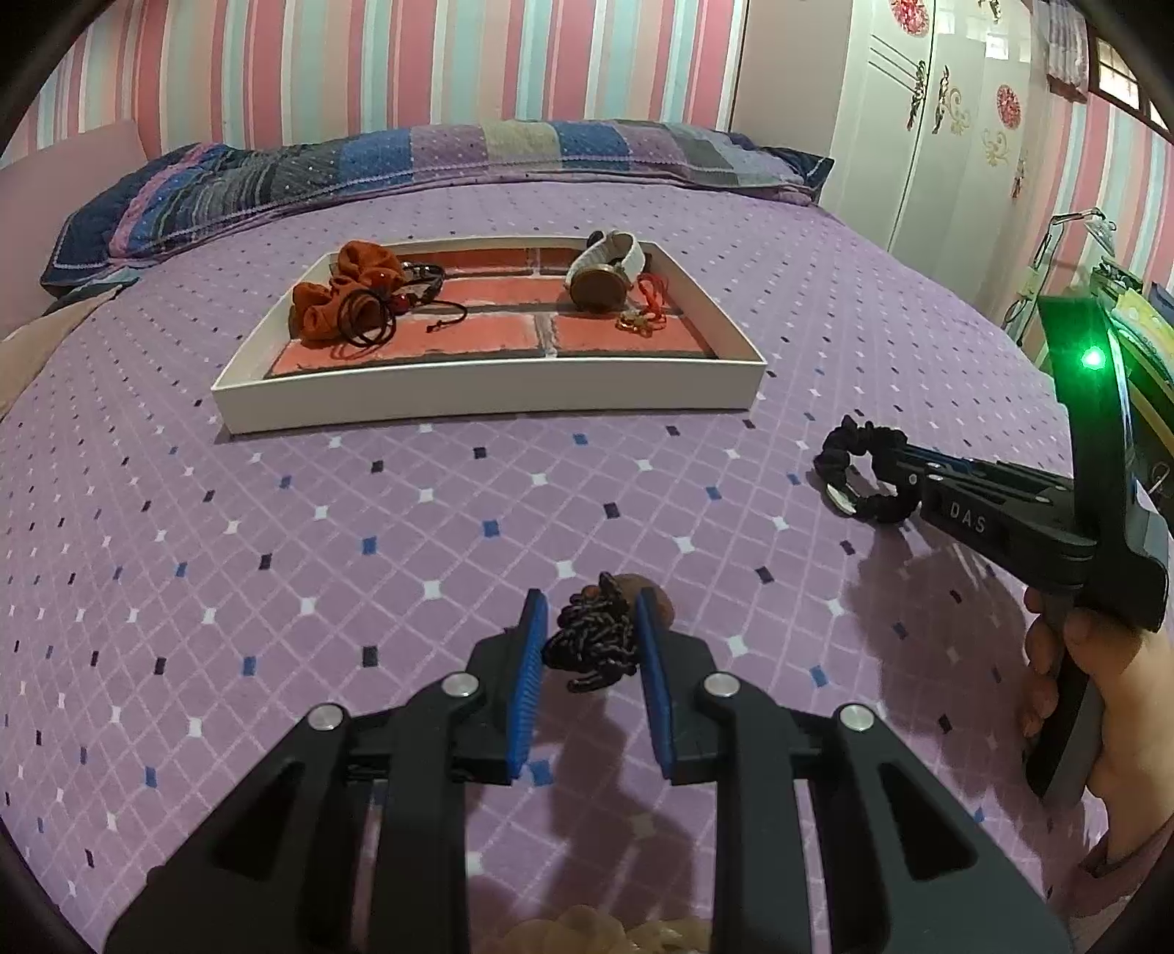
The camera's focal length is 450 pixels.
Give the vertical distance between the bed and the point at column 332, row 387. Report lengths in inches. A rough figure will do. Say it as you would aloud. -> One inch.
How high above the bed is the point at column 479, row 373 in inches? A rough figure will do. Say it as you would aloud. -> One inch.
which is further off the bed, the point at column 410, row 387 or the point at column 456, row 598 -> The point at column 410, row 387.
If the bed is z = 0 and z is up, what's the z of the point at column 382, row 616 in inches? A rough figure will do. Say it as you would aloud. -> Zero inches.
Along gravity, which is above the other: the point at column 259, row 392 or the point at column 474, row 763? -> The point at column 474, row 763.
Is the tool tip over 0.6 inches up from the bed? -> Yes.
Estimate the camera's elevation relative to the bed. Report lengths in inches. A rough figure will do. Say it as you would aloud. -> Six inches.
